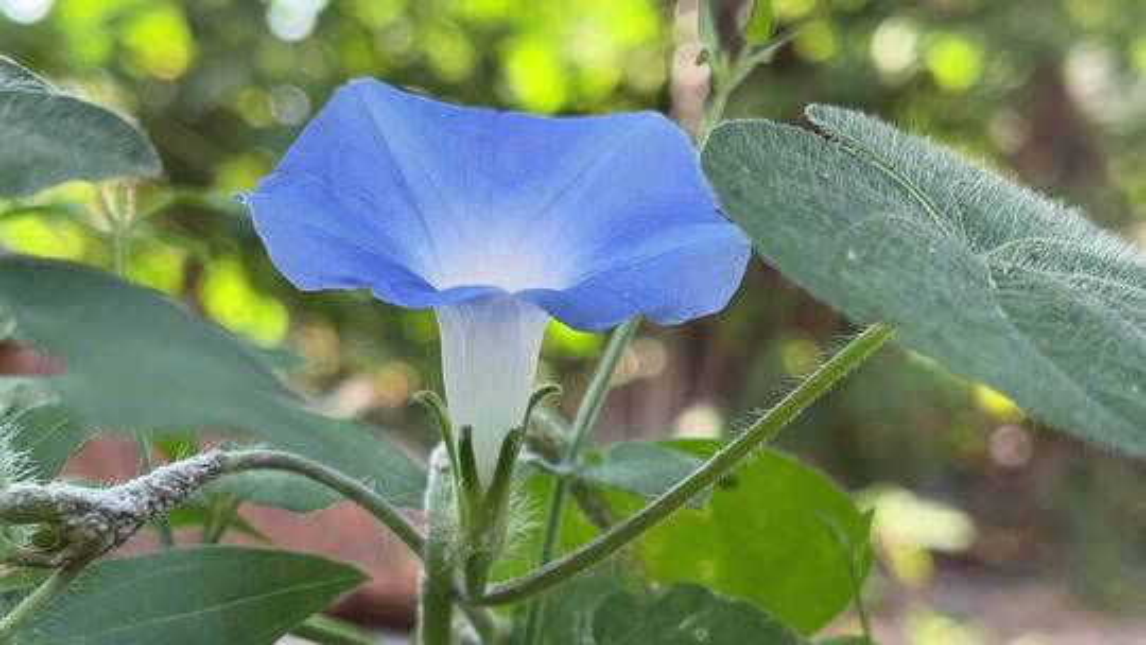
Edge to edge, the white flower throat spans 0.9 cm.
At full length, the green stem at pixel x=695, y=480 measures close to 4.6 cm.
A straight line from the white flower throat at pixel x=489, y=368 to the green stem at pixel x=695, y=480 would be 2.7 cm long.
